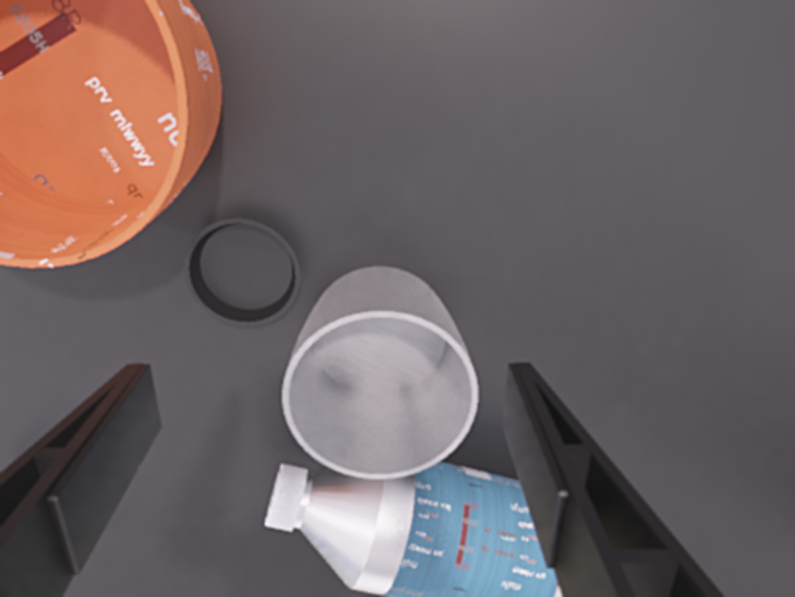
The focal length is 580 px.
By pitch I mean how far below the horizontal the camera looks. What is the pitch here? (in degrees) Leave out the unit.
67
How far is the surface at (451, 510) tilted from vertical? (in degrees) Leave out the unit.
31
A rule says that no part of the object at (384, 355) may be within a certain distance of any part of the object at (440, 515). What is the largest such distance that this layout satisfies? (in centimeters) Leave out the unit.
1.7
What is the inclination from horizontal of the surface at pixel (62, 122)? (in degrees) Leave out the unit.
0
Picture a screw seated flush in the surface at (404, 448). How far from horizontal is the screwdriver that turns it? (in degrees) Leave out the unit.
2
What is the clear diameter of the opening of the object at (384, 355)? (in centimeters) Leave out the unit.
7.5
